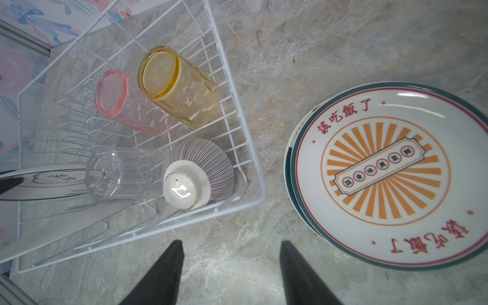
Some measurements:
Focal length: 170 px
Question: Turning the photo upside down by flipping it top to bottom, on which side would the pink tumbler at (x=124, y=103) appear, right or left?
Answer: left

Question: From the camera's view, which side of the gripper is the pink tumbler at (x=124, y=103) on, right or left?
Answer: left

